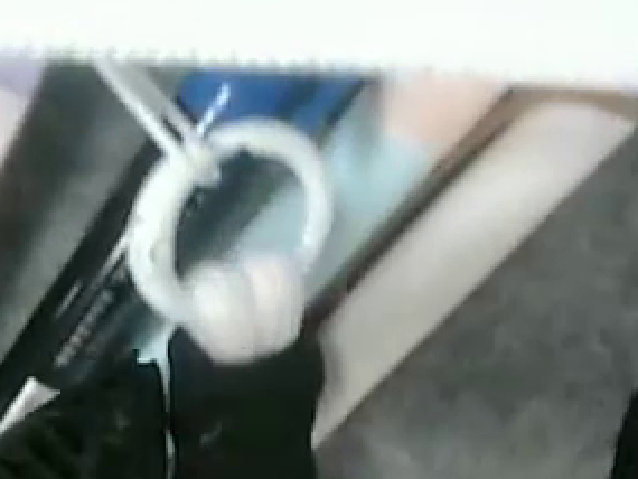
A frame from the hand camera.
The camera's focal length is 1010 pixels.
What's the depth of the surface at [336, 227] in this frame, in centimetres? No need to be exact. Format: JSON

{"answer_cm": 11}

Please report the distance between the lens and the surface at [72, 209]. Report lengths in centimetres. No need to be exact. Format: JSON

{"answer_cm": 12}

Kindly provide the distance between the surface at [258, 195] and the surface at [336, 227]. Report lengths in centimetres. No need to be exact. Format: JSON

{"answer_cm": 1}

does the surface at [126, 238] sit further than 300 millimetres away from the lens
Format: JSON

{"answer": false}

